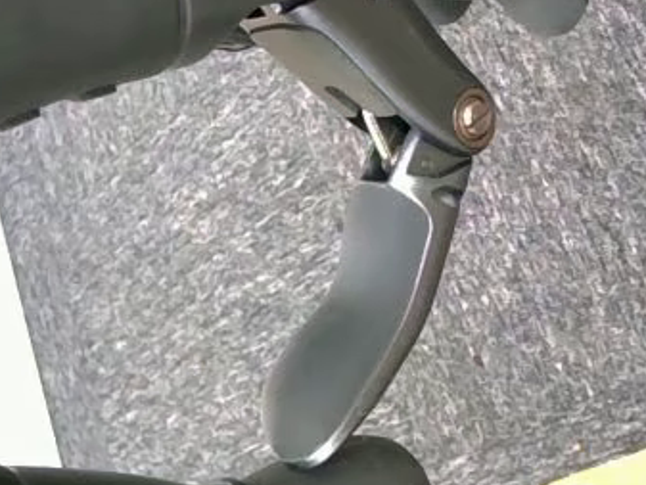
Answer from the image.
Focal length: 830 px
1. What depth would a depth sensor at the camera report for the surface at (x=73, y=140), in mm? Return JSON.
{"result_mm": 1086}
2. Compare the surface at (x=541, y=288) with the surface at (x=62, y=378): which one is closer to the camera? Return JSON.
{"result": "surface at (x=541, y=288)"}
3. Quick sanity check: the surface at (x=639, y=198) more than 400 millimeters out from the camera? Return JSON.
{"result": true}
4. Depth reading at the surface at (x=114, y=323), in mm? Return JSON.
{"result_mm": 1020}
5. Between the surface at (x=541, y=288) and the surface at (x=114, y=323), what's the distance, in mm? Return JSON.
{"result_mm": 598}
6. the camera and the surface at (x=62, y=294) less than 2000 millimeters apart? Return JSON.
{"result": true}
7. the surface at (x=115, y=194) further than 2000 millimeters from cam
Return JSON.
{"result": false}
